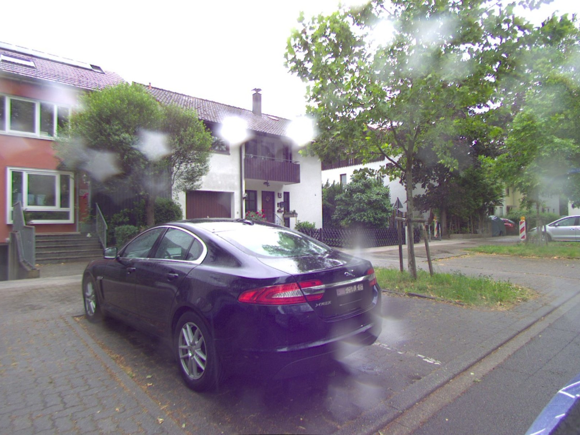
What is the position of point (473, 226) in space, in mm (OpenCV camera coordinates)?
(13503, 584, 26876)

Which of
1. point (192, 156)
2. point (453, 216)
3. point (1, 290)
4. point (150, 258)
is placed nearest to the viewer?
point (150, 258)

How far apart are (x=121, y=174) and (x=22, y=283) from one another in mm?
4276

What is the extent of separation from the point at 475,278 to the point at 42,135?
15.9 m

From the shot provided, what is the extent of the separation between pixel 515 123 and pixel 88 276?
17.2 m

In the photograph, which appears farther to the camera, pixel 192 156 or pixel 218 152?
pixel 218 152

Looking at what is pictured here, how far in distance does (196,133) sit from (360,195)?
33.5 ft

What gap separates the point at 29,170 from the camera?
13.6m

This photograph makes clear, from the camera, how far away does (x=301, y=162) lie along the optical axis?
857 inches

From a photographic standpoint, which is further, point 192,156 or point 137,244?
point 192,156

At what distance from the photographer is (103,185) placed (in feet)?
36.9

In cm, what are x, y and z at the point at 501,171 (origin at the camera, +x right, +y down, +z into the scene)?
(903, -191, 1557)

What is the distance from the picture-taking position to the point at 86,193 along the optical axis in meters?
12.7

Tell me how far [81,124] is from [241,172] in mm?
7925

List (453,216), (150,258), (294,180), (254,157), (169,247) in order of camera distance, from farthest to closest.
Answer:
1. (453,216)
2. (294,180)
3. (254,157)
4. (150,258)
5. (169,247)

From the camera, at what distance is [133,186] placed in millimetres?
11487

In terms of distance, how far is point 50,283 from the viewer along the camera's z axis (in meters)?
7.68

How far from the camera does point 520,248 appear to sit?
14987mm

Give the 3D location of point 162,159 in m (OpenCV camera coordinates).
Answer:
(-3.80, -1.67, 10.59)

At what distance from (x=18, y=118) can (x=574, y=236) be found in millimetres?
29376

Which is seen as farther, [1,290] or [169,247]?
[1,290]

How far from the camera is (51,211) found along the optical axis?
46.2 ft

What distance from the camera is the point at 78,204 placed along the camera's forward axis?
14.8m
